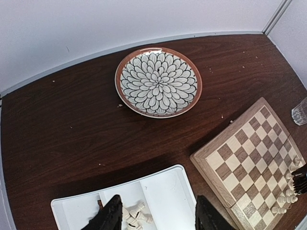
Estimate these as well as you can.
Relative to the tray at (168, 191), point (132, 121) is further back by 5.2 centimetres.
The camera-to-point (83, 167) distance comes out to 30.6 centimetres.
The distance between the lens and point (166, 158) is 33.3 centimetres.
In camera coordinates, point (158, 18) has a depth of 41.0 centimetres.
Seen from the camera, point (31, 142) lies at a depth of 30.7 centimetres.
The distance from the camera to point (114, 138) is 33.8 centimetres.
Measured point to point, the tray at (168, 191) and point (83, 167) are 18.4 centimetres apart.
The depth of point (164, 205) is 29.2 centimetres.
